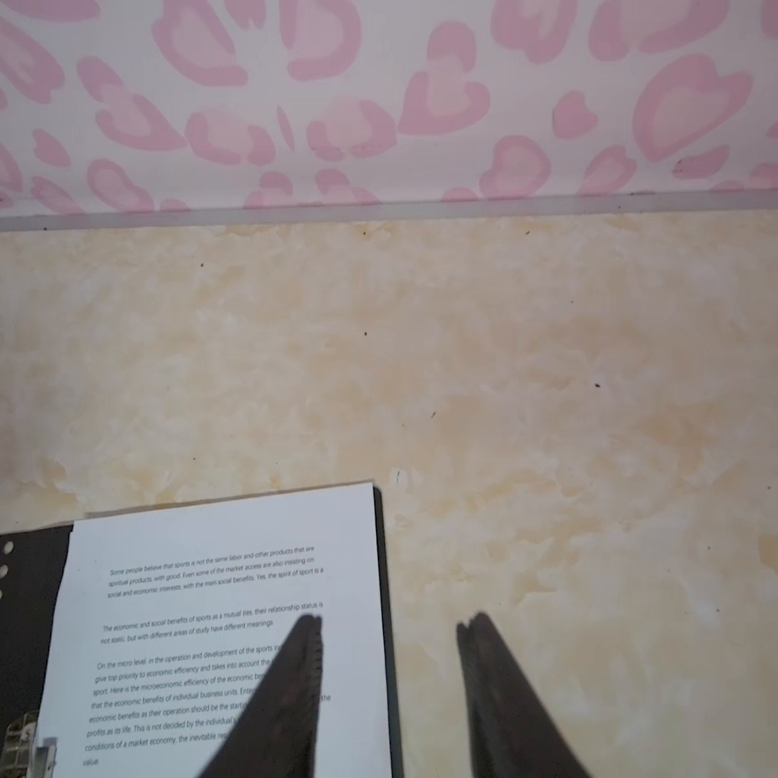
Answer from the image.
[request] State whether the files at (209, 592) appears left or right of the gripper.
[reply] Hmm, left.
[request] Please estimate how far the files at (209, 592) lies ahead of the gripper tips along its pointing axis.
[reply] About 134 mm.
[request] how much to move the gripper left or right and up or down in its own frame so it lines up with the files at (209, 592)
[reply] It's 113 mm left and 147 mm down in the gripper's frame.
